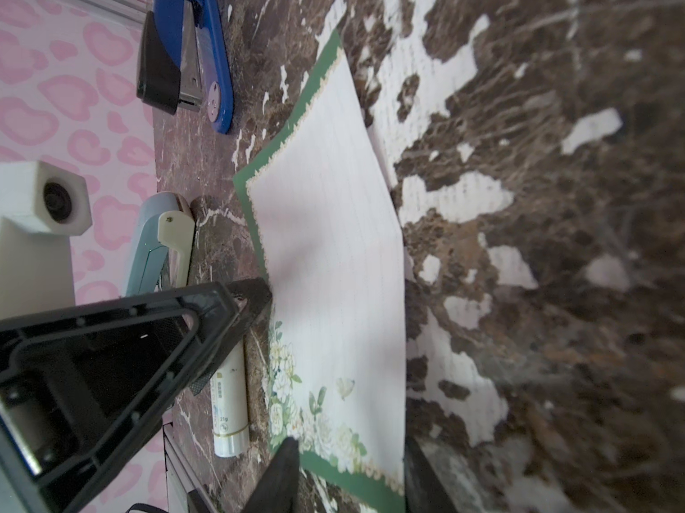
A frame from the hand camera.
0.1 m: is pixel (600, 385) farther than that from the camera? no
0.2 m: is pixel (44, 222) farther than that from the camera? no
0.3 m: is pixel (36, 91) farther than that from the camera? yes
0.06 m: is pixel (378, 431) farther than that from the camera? yes
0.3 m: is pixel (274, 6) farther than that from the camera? no
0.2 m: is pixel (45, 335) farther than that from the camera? no
